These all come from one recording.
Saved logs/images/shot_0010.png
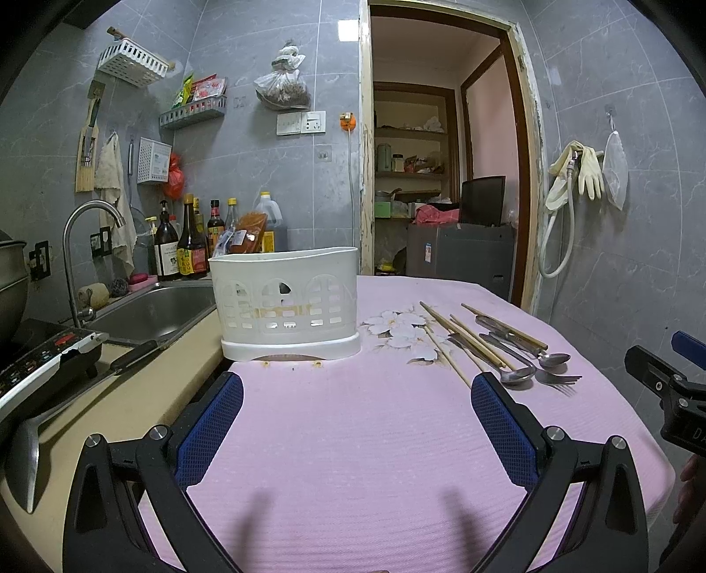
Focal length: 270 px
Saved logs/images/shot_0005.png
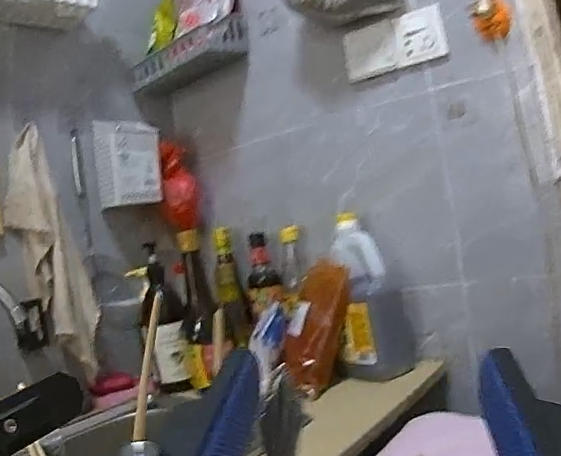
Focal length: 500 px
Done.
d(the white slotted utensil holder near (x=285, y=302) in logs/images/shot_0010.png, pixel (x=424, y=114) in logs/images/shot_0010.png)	2362 millimeters
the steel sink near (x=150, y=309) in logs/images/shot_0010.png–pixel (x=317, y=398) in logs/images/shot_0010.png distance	677 millimeters
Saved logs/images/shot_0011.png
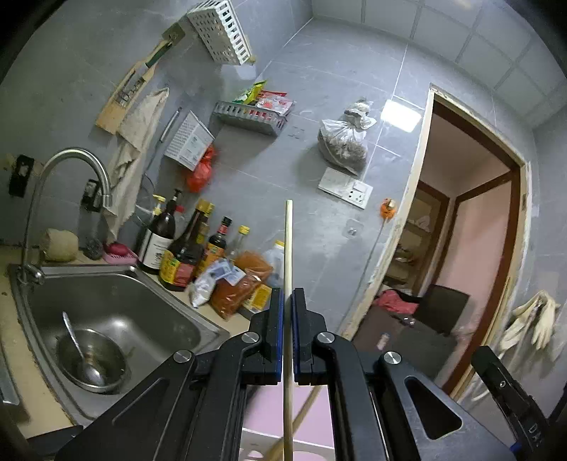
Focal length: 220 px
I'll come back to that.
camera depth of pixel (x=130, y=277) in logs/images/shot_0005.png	931 millimeters
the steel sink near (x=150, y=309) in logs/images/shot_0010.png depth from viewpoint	628 millimeters
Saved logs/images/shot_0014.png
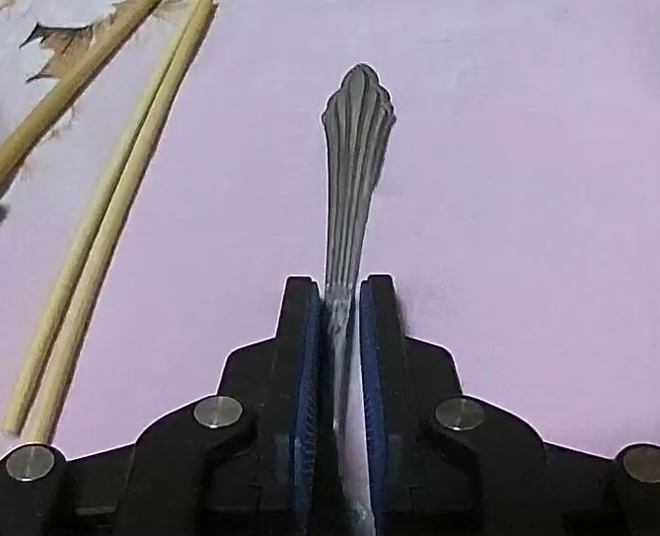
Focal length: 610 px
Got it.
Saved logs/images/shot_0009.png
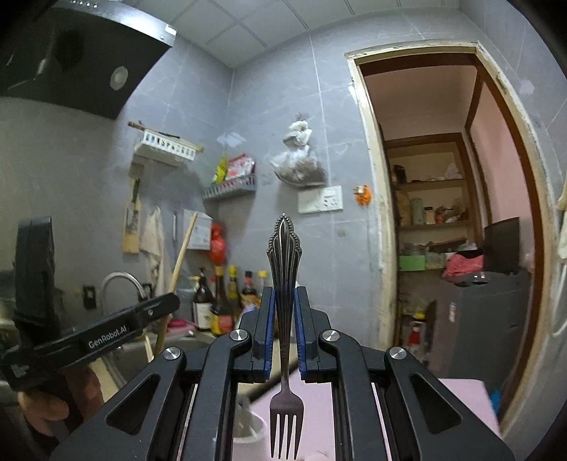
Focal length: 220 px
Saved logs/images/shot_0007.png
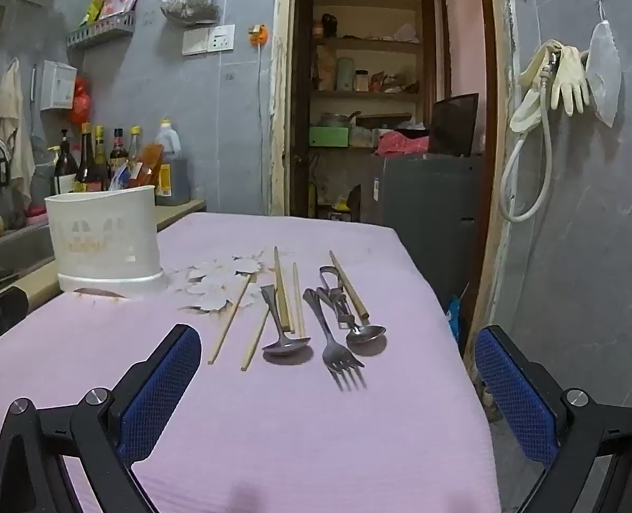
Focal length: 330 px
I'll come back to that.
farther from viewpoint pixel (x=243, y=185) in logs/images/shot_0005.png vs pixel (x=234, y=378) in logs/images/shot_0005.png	Pixel (x=243, y=185) in logs/images/shot_0005.png
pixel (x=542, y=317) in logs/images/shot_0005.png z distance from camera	639 millimeters
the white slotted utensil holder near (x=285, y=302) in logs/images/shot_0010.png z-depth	302 millimeters
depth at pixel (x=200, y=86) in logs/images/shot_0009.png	955 millimeters
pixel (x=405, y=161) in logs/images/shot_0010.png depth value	2012 millimeters
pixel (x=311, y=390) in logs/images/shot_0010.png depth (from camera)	263 millimeters
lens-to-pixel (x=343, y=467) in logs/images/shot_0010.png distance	166 millimeters
